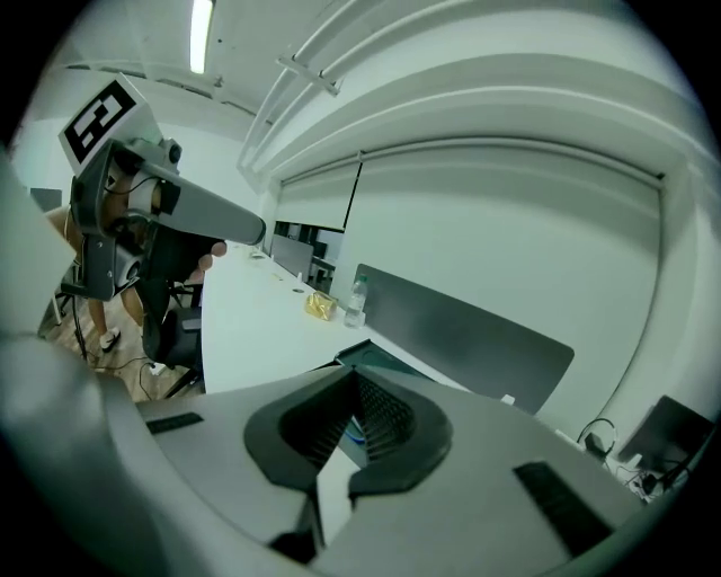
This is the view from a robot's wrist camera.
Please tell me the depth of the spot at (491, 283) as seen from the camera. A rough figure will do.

61cm.

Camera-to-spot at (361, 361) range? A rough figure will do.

40cm.

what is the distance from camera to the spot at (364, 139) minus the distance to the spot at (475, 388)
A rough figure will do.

53cm.

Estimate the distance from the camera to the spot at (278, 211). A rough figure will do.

230cm.

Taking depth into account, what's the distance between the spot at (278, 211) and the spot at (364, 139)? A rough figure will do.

184cm.

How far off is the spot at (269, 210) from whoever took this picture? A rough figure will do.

231cm.

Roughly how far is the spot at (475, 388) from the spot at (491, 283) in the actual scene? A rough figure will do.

43cm.

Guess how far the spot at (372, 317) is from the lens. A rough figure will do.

71cm.

